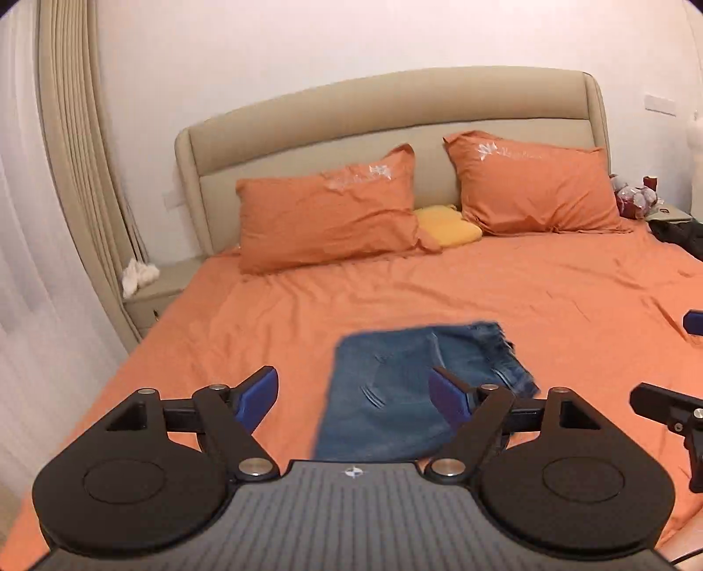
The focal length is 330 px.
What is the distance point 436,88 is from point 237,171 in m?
0.919

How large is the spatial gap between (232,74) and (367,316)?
4.185 ft

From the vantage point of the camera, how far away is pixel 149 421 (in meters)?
0.071

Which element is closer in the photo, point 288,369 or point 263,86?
point 288,369

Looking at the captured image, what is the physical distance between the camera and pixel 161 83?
1.197m

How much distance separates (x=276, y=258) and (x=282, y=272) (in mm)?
54

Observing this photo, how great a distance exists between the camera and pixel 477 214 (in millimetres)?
1063

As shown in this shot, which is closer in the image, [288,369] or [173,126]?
[288,369]

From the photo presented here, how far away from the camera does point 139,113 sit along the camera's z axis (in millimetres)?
1269

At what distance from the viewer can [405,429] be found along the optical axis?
41.5 cm

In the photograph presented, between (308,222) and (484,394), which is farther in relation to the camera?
(308,222)

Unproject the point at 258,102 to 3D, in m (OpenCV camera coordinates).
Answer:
(-0.416, -0.852, 1.235)

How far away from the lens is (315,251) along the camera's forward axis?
42.76 inches

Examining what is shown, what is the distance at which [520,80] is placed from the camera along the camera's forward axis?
99.5cm

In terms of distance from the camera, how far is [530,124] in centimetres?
107.8

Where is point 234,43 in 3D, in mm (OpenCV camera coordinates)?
(-540, -1152, 1108)

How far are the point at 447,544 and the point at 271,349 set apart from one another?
0.727m

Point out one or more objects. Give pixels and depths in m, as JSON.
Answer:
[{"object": "orange sheet", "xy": [527, 307], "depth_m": 0.680}]
